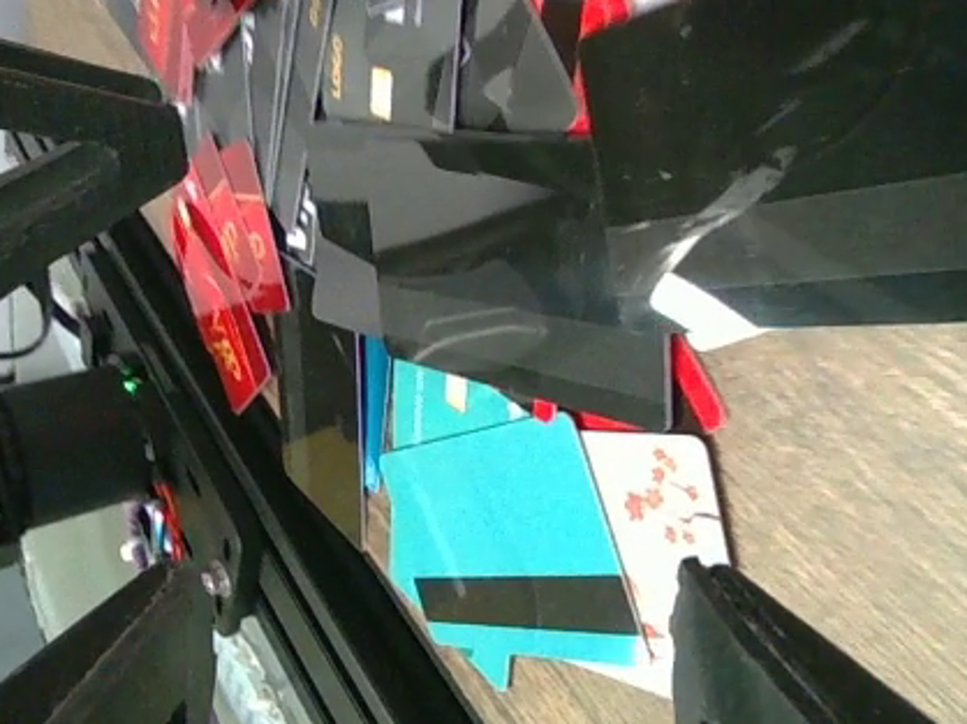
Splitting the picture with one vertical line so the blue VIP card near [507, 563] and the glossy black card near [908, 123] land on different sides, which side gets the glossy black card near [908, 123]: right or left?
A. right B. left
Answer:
A. right
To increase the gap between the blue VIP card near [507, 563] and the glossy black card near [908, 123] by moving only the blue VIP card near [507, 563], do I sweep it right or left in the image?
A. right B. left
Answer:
B. left
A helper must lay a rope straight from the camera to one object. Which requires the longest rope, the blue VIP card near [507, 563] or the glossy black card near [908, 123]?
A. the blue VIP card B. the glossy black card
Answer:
A. the blue VIP card
